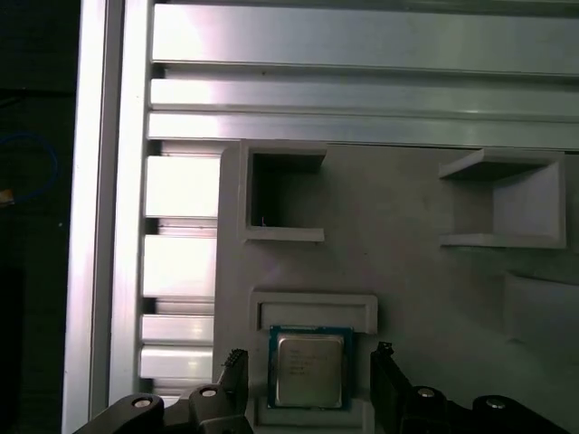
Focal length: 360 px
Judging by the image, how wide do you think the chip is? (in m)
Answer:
Around 0.035 m.
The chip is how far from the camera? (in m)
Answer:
Around 0.158 m.
